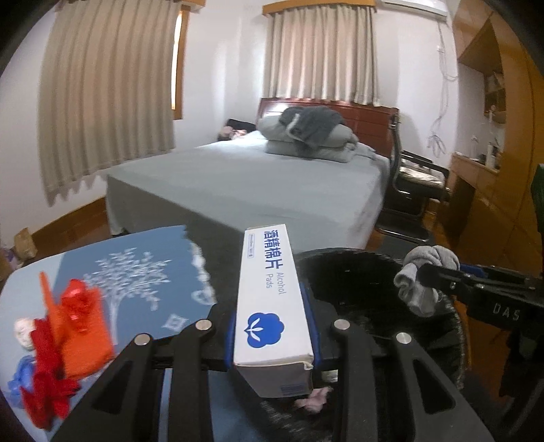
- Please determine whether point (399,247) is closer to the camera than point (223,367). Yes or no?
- no
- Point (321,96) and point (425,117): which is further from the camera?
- It would be point (321,96).
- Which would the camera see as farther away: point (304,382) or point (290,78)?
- That would be point (290,78).
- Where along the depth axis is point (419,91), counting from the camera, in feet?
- Depth: 4.7ft.
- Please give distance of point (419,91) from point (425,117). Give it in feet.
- Estimated: 1.0ft.
